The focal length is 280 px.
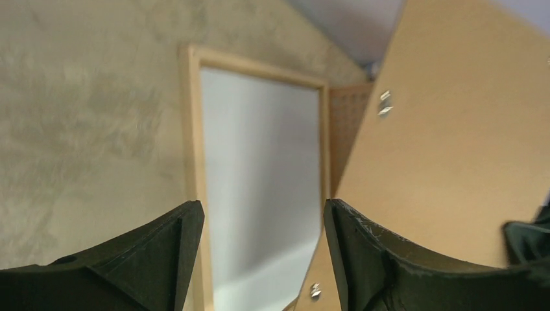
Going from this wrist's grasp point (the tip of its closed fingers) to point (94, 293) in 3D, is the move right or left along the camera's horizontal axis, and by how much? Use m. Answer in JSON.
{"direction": "left", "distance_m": 0.034}

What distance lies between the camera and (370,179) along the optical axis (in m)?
0.260

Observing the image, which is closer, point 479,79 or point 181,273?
point 181,273

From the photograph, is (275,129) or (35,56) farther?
(275,129)

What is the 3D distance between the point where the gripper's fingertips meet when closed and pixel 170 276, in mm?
59

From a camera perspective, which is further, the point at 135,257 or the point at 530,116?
the point at 530,116

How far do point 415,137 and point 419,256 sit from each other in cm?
21.4

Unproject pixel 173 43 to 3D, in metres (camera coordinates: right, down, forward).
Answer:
(-0.123, -0.134, 0.322)

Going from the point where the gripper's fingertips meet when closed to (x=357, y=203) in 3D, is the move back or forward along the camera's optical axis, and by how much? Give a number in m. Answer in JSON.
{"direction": "forward", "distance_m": 0.113}

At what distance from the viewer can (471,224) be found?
0.315 m

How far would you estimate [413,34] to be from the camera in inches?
9.34

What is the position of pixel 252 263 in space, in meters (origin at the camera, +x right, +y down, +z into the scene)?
(-0.042, 0.166, 0.438)

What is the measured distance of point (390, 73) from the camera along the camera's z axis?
0.241m

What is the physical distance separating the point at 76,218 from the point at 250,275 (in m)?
0.265

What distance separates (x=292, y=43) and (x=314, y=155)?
224mm

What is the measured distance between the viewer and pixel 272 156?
47.2cm

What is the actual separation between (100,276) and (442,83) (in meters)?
0.288

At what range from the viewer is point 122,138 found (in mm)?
279

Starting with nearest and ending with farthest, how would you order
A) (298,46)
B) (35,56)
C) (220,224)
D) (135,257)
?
(135,257) < (35,56) < (220,224) < (298,46)

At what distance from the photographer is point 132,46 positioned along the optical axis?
28.5 cm

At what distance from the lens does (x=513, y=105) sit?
0.934 feet

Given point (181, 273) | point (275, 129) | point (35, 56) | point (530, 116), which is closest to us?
point (181, 273)

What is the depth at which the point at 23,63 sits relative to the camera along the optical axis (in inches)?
8.63

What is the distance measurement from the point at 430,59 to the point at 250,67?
0.252m

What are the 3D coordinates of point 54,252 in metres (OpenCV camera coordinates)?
(-0.193, 0.081, 0.237)

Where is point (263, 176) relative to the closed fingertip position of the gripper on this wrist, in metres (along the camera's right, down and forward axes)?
(-0.019, 0.005, 0.304)

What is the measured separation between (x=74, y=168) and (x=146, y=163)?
0.216ft
